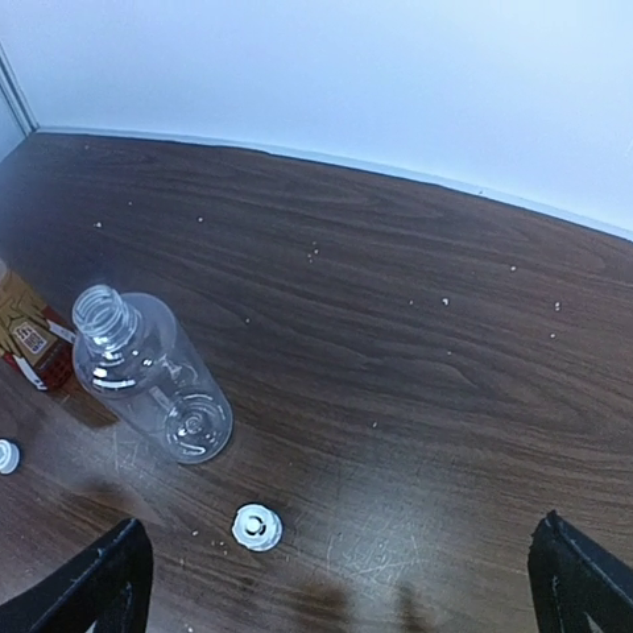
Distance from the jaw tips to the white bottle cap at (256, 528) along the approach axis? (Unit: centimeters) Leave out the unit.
13.3

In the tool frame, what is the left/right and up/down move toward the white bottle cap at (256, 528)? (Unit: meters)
left by 0.055, down by 0.157

